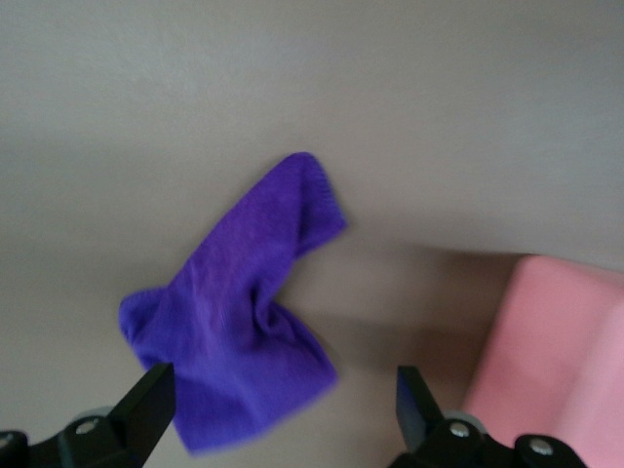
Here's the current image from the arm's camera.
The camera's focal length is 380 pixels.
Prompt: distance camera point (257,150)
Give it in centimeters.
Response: roughly 24.8 cm

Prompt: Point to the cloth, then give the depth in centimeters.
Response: (245,323), 23.5 cm

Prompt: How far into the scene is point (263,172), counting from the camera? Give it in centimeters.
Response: roughly 25.2 cm

